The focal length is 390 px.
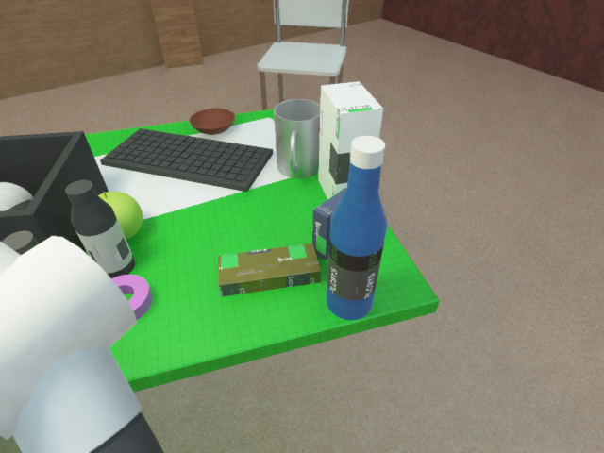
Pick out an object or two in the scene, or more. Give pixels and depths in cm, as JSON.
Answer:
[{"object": "box", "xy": [341, 126], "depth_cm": 53.7}, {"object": "keyboard", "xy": [190, 159], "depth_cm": 73.4}, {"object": "bowl", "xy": [212, 121], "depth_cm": 86.7}]

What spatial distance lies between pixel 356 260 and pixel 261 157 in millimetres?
391

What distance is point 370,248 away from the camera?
404 millimetres

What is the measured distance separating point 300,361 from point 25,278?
1.192m

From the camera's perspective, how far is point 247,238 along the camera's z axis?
0.597 metres

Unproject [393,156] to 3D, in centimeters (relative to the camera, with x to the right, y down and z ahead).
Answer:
(52.3, -40.4, 224.6)

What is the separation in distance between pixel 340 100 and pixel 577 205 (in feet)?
6.132

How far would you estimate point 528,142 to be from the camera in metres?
2.345

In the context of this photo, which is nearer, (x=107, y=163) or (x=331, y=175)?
(x=331, y=175)

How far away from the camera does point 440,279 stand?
1563 mm

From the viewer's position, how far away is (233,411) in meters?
1.185

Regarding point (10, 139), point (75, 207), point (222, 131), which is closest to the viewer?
point (75, 207)

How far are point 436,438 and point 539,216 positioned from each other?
1.219m

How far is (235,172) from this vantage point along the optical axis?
0.698m

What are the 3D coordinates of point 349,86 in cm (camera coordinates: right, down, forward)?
(7.2, -21.1, 58.8)

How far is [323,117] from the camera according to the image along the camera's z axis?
1.996 feet

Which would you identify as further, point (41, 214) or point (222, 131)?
point (222, 131)

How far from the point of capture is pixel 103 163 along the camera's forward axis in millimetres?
743
